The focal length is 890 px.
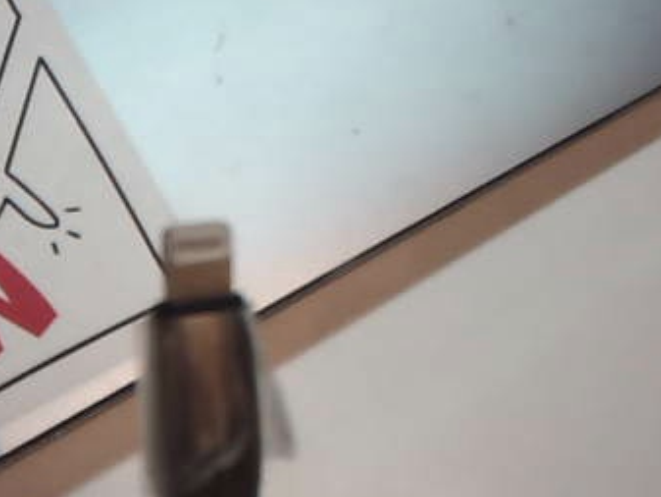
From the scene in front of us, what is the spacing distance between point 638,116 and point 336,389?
0.13 meters

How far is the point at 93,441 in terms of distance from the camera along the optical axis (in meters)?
0.18

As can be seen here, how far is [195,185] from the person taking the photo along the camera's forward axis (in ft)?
0.61

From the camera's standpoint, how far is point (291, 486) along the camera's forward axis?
0.626 feet

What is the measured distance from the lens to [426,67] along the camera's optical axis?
217 mm

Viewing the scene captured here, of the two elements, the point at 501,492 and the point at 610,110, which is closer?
the point at 501,492

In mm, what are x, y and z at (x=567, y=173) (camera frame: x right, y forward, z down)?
(65, 243, -20)

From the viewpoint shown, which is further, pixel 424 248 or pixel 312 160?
pixel 424 248

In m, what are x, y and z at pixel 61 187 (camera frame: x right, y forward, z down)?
(-0.054, 0.177, -0.012)

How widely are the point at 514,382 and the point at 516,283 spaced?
0.082 feet

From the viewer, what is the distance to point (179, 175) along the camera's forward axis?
0.611 feet

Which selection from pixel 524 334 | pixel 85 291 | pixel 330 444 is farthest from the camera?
pixel 524 334

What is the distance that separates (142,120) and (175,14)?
2.9cm

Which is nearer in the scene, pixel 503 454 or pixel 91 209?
pixel 91 209

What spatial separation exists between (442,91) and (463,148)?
16 mm

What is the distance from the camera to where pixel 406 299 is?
21.4cm

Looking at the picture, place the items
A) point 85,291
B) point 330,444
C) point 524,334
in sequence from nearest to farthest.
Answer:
point 85,291, point 330,444, point 524,334

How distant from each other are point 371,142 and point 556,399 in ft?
0.25

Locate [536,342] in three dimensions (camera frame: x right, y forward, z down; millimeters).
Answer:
(51, 221, 23)

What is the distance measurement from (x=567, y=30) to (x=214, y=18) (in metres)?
0.10

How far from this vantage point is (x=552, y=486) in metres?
0.21

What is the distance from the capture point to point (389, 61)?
0.700ft

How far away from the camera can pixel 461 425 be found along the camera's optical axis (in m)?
0.21
